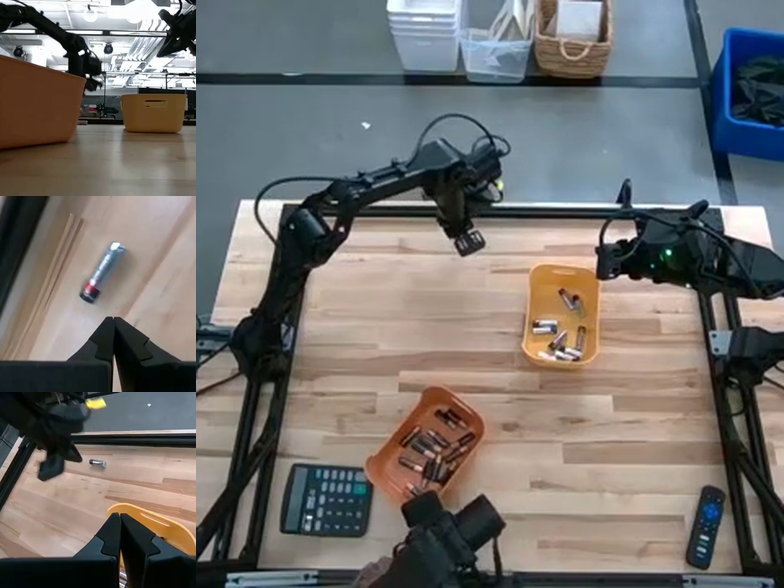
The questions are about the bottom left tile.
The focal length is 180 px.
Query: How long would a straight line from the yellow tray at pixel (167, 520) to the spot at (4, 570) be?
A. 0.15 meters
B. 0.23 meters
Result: B.
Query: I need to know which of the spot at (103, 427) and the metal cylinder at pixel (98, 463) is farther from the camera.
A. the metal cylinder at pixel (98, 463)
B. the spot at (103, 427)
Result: B.
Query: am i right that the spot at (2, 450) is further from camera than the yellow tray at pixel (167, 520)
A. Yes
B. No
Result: A.
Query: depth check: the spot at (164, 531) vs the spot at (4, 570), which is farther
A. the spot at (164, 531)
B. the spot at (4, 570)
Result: A.
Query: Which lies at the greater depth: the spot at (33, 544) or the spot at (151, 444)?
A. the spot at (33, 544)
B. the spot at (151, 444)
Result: A.
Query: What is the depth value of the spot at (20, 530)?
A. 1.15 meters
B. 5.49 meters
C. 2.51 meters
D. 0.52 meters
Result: D.
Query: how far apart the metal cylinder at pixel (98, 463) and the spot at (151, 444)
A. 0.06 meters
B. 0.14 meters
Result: B.
